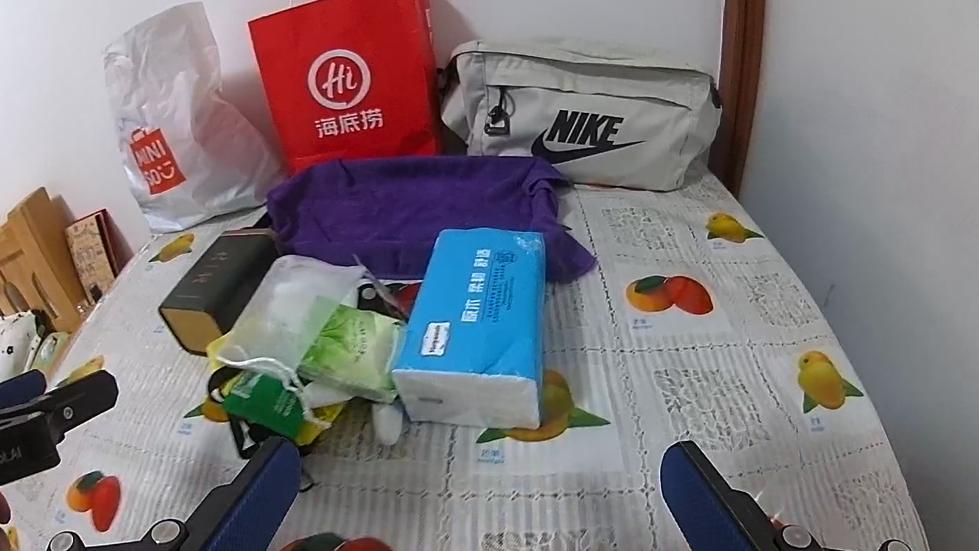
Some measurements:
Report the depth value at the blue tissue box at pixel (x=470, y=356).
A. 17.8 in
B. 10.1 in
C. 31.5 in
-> B.
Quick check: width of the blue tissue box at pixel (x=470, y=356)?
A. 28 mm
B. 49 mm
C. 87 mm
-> C.
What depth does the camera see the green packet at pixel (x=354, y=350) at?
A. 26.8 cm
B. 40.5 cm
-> A.
